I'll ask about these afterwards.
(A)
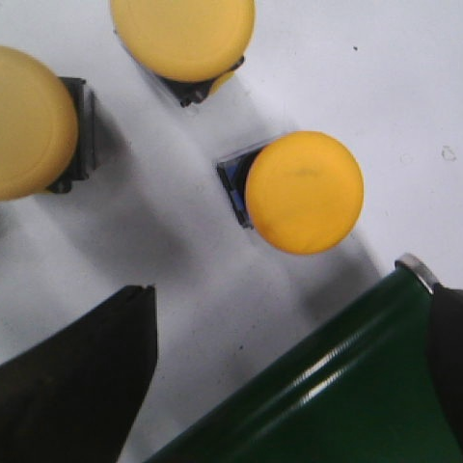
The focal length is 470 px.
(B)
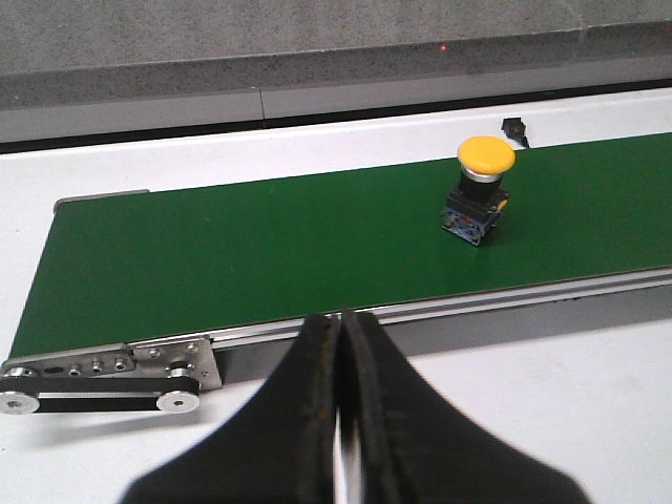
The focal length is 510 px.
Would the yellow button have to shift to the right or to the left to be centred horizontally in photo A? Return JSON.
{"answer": "left"}

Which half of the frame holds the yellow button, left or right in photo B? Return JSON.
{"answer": "right"}

